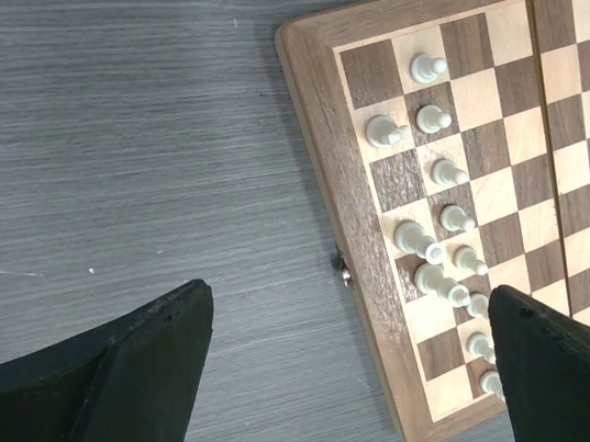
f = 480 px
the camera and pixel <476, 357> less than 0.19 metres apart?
Nope.
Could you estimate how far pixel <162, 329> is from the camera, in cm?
About 11.4 centimetres.
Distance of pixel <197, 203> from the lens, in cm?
About 27.9 centimetres.
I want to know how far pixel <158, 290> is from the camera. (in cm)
About 28.5 centimetres.
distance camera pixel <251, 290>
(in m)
About 0.296 metres.
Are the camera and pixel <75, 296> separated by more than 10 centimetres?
Yep.
